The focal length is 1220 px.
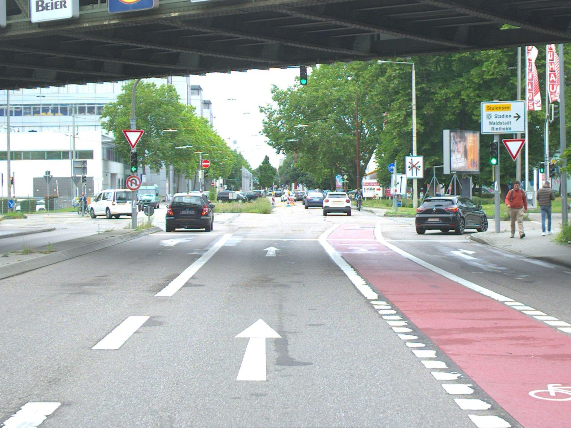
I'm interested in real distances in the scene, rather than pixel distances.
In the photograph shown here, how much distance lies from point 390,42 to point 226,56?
4373mm

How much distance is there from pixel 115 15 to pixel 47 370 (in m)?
16.0

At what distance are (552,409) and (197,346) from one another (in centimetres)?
458

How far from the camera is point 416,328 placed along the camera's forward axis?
14.2 metres

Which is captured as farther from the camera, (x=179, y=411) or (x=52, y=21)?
(x=52, y=21)

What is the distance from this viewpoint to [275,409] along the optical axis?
8.72 metres

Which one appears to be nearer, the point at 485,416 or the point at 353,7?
the point at 485,416

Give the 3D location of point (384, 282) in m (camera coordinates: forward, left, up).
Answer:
(21.68, -1.76, -1.20)

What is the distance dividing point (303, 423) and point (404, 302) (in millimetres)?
9352

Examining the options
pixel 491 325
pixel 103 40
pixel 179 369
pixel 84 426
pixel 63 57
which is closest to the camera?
pixel 84 426

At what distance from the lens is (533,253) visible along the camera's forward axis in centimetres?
3279

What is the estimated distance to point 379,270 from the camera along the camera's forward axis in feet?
82.0

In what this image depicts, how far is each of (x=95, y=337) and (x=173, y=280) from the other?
8558mm

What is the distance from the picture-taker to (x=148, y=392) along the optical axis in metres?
9.45

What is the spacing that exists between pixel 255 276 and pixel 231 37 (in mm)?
10147

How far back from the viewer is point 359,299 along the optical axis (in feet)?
59.2

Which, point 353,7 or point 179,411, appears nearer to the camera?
point 179,411

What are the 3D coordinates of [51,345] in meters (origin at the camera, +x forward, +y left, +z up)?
(12.18, 2.33, -1.30)

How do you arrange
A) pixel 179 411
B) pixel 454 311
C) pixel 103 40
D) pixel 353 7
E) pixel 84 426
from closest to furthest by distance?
pixel 84 426 < pixel 179 411 < pixel 454 311 < pixel 353 7 < pixel 103 40

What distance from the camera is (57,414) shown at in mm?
8441

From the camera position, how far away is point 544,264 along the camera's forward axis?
28.0 m

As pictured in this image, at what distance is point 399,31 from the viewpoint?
1069 inches

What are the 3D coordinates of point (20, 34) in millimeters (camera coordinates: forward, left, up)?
(27094, 5868, 3965)
